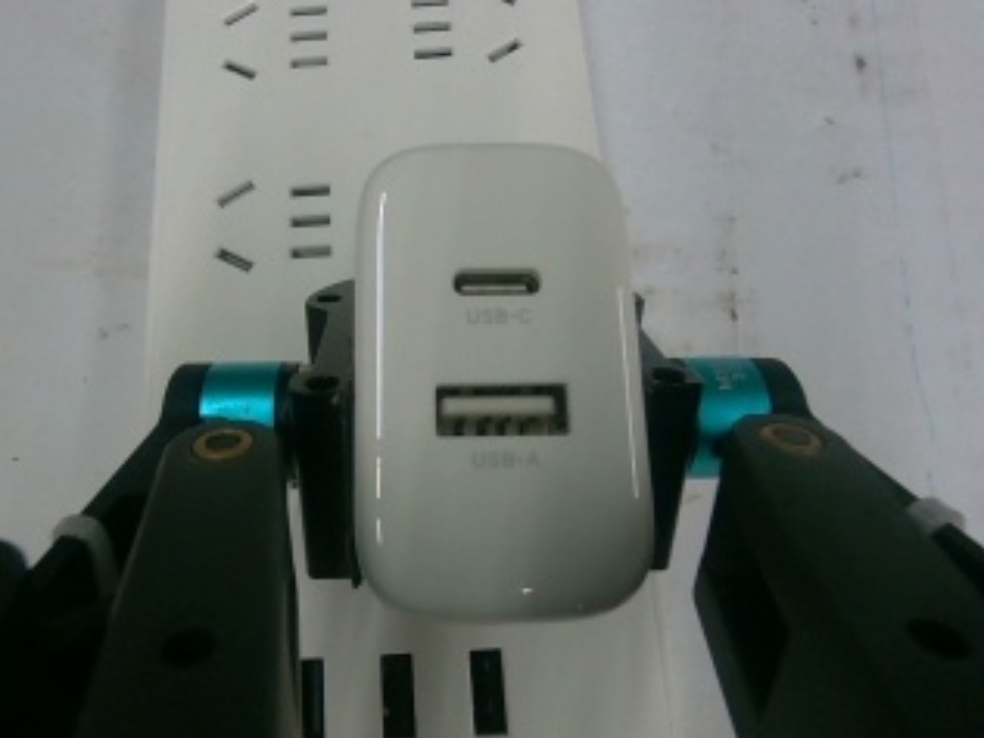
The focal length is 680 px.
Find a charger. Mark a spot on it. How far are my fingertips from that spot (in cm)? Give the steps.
Where the fingertips would meet: pixel (467, 412), depth ≈ 11.2 cm
Charger: pixel (506, 381), depth ≈ 7.7 cm
Forward = object depth − fingertip depth = 7.7 − 11.2 = -3.5 cm
Right of the fingertips ≈ 0.2 cm
Down from the fingertips ≈ -0.6 cm
Distance = √(forward² + right² + down²) = √((-3.5)² + 0.2² + (-0.6)²) = 3.6 cm
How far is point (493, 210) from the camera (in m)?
0.08
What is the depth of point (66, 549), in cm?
6.6
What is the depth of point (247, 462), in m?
0.07
